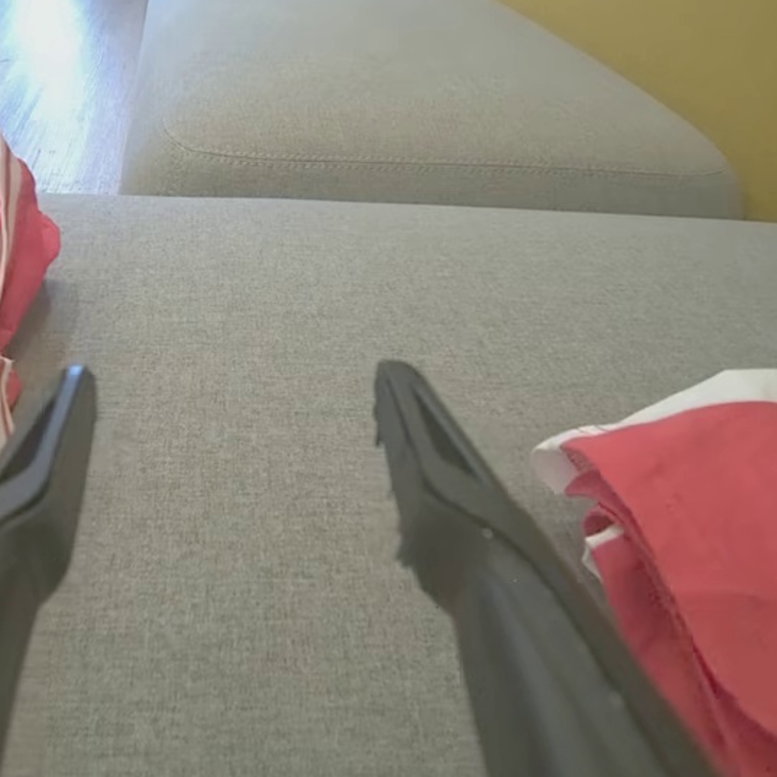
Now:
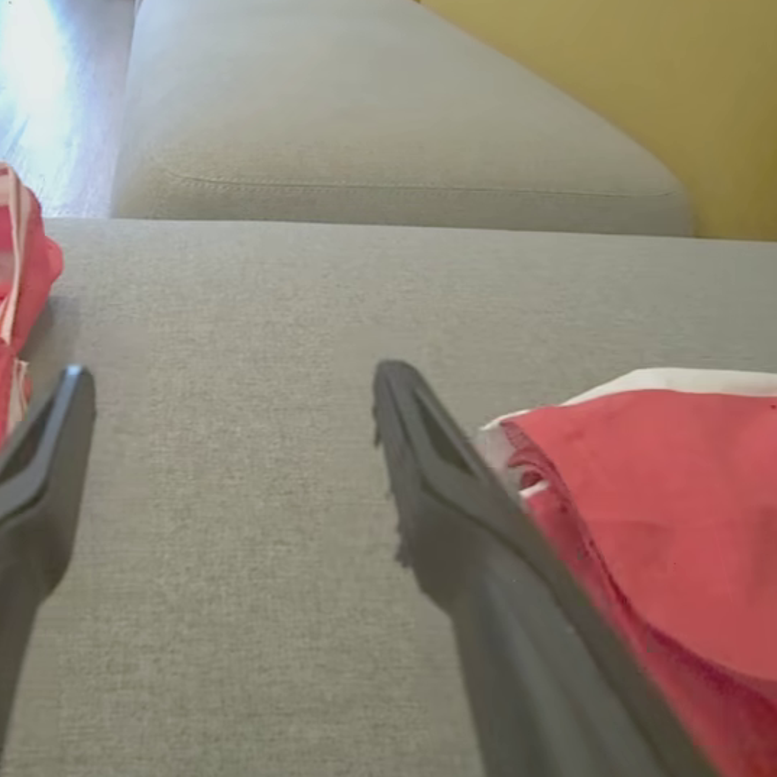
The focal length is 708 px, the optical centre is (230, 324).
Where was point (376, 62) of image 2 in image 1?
[403, 31]
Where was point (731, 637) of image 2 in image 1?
out of view
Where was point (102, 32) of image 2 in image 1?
[117, 3]
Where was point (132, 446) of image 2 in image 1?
[132, 455]
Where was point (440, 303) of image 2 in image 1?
[480, 291]
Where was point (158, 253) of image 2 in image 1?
[167, 233]
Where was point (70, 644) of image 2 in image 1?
[53, 697]
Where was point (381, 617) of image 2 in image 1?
[420, 668]
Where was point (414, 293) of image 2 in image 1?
[451, 279]
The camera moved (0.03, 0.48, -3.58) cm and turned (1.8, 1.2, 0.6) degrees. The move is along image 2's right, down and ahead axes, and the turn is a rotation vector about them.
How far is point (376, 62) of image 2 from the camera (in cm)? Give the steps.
Match in image 1: (403, 31)
Lens distortion: small
Corrected for the turn = (403, 31) rotated by (-1.8, -1.2, -0.6) degrees = (382, 56)
Disparity in x = 382 - 376 = 6 px, too small to triangulate
Depth ~ 86.0 cm
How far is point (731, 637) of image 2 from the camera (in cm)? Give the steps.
Match in image 1: out of view, so can't triangulate
Depth ~ 16.4 cm
